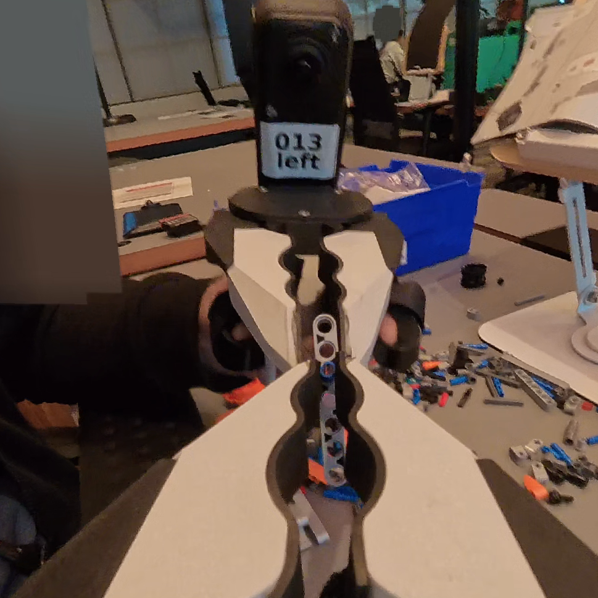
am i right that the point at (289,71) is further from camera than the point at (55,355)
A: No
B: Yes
A: No
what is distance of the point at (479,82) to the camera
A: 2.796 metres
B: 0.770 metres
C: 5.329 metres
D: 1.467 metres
A: 2.796 metres
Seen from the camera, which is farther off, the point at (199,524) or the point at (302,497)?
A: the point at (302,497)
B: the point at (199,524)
A: the point at (302,497)
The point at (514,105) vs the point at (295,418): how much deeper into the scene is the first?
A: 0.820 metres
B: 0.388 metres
B: 0.388 metres
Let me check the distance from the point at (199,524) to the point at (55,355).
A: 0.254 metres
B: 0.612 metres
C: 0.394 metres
C: 0.394 metres
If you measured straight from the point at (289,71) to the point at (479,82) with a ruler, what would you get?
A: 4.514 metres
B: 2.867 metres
B: 2.867 metres
